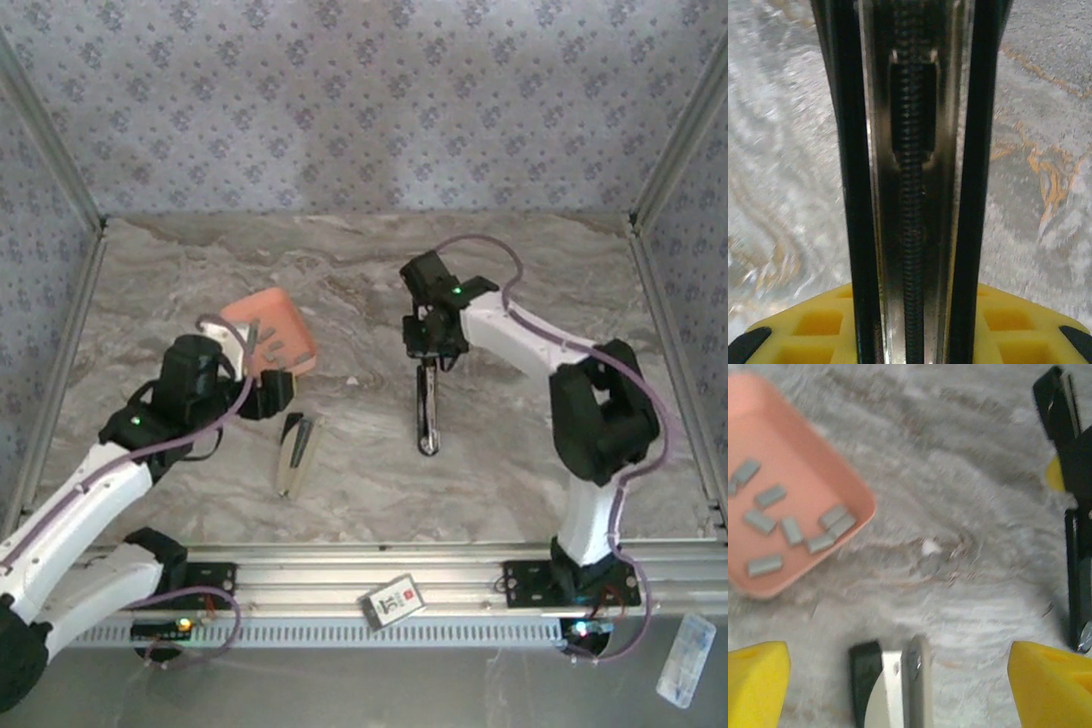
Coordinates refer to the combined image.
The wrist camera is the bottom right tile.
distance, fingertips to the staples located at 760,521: 8.2 in
